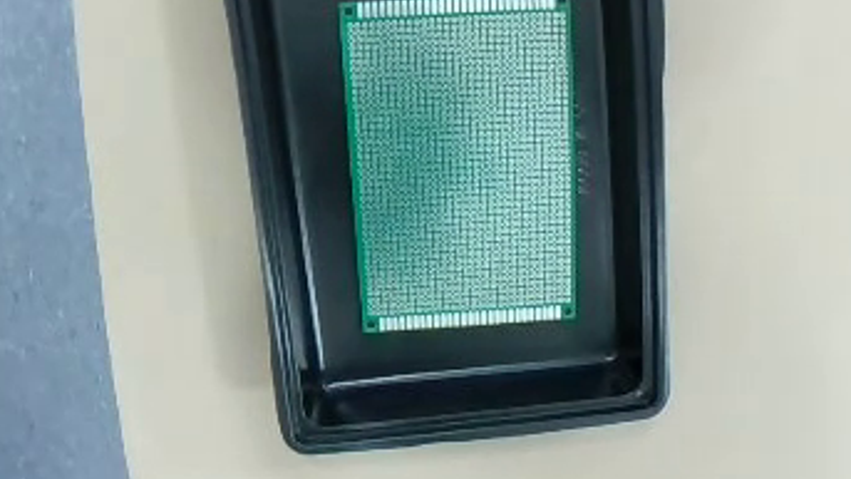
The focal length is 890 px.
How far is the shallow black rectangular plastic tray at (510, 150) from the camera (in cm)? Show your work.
True size ≈ 13.5 cm
Endpoints: (251, 175), (661, 136)
Apparent size = √((661 - 251)² + (175 - 136)²) = 412 px
Depth = focal length × true size / apparent size = 890 × 13.5 / 412 = 29.2 cm
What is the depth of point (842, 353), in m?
0.335
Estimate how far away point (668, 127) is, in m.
0.308
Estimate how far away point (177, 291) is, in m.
0.331
